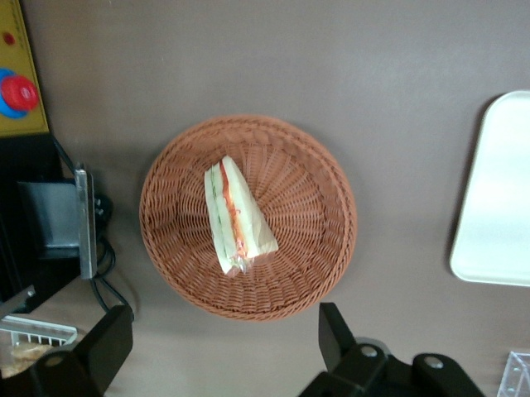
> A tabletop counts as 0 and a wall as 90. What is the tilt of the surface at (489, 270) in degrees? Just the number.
3
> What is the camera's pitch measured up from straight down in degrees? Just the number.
17
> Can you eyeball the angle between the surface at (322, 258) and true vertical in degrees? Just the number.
28
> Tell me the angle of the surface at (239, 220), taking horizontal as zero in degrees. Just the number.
46
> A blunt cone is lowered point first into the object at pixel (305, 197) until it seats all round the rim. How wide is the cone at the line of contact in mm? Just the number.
272
